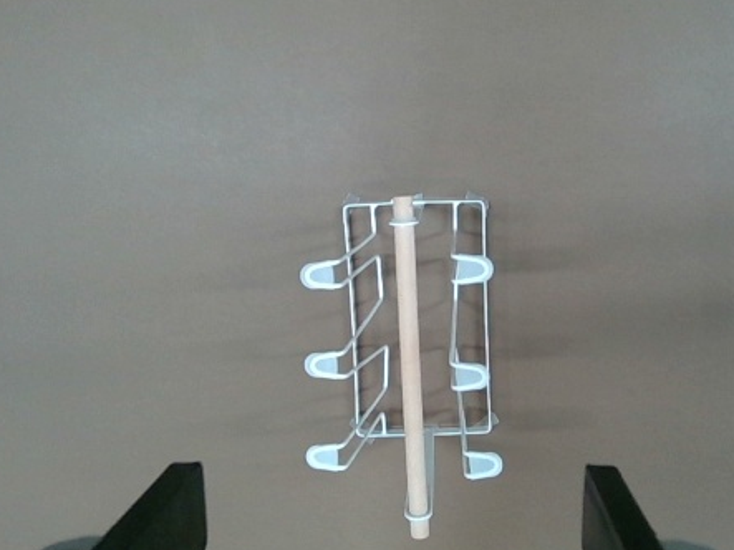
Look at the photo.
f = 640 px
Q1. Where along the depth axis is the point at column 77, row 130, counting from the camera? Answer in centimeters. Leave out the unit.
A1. 63.5

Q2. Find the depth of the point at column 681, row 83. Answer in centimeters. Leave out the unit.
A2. 55.6

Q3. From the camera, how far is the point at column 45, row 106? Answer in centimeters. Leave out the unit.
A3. 63.5

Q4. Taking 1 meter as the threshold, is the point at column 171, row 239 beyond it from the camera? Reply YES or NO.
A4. NO.

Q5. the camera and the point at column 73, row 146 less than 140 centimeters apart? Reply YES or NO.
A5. YES.

